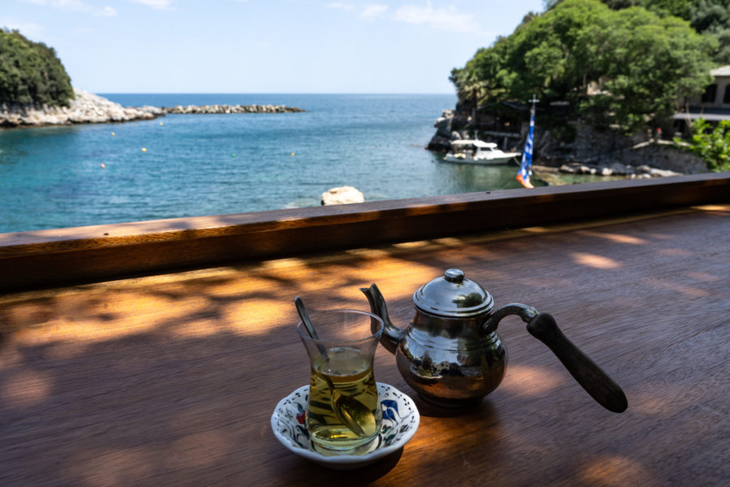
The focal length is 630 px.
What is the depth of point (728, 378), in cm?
59.0
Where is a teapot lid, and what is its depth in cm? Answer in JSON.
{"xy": [453, 296], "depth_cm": 49.0}
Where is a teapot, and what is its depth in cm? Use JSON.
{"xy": [474, 344], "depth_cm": 49.4}
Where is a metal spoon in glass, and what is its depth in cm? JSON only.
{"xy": [338, 398], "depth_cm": 43.9}
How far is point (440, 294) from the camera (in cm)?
49.5
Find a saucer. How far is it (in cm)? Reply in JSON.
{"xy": [378, 449], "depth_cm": 44.6}
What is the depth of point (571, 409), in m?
0.536
